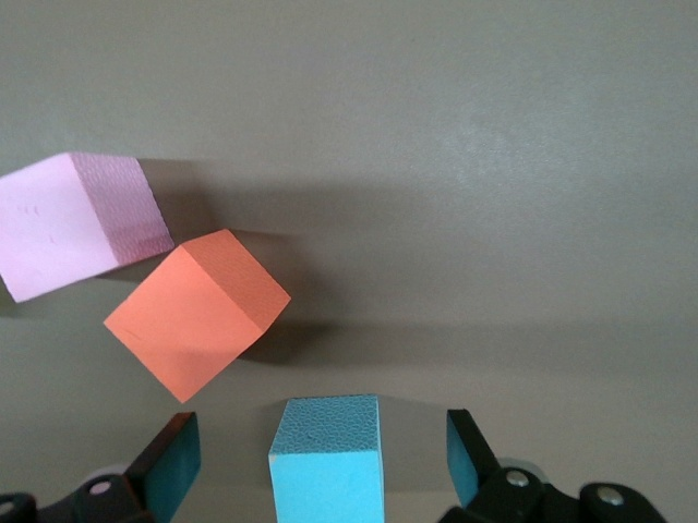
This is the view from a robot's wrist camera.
Q: Let me know the depth of the surface at <531, 216>. Give it in inches. A rough figure will do. Don't use digits.
A: ten inches
Q: The surface at <39, 272> — depth in inches? A rough figure will do. Don't use digits.
A: eight inches
Q: Is the surface at <438, 94> farther from the camera than the surface at <411, 493>, or is it the other way around?
A: the surface at <411, 493>
Q: Distance of the surface at <533, 218> from the lens in inches? A rough figure will do. Don't use digits.
A: ten inches
